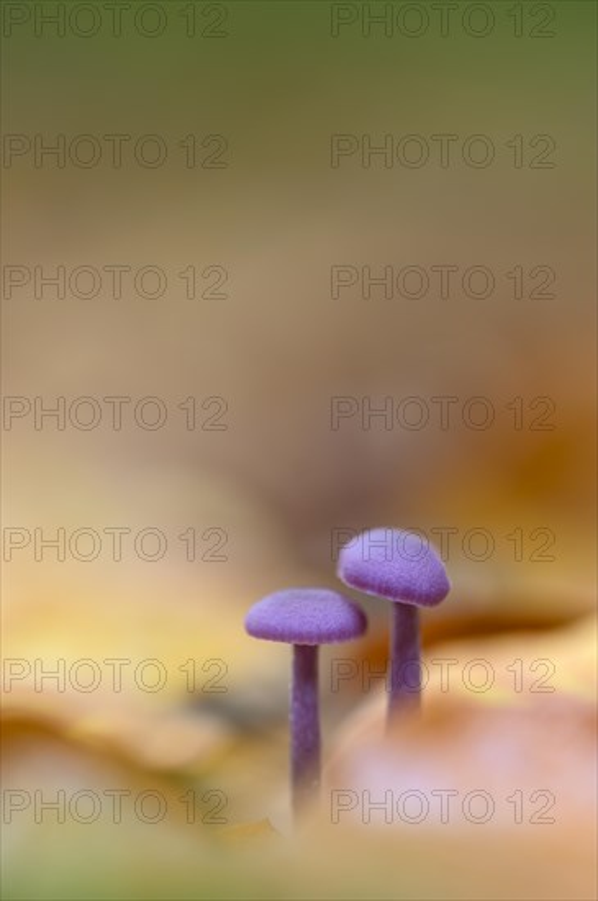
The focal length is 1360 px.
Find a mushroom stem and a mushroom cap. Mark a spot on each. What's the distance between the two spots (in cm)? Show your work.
Mushroom stem: at (305, 726), depth ≈ 22.4 cm
Mushroom cap: at (305, 616), depth ≈ 21.0 cm
Gap across the image ≈ 2.0 cm
Depth gap = 22.4 - 21.0 = 1.4 cm
Distance = √(gap across the image² + depth gap²) = √(2.0² + 1.4²) = 2.4 cm
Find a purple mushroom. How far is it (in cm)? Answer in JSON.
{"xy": [305, 639], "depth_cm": 20.9}
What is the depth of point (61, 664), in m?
0.247
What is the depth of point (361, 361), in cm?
25.1
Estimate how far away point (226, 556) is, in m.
0.250
